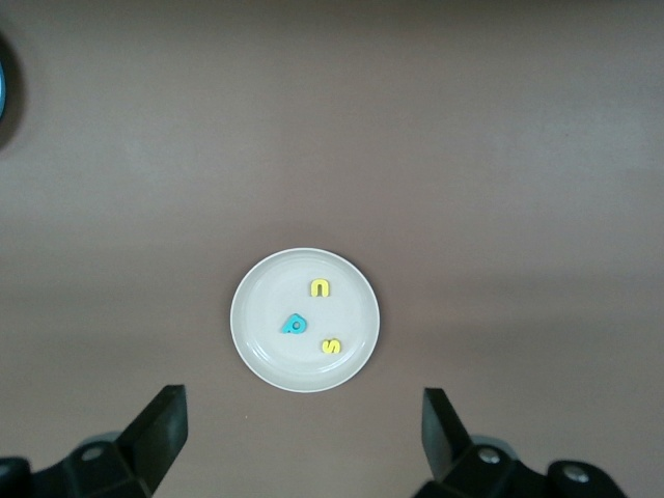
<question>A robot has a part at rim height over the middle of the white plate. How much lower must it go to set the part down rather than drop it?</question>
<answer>1.6 cm</answer>
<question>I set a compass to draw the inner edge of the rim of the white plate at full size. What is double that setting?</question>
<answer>18.7 cm</answer>
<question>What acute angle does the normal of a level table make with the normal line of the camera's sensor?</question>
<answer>7°</answer>
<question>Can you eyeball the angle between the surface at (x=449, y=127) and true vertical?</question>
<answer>90°</answer>
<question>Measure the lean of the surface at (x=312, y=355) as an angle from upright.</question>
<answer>88°</answer>
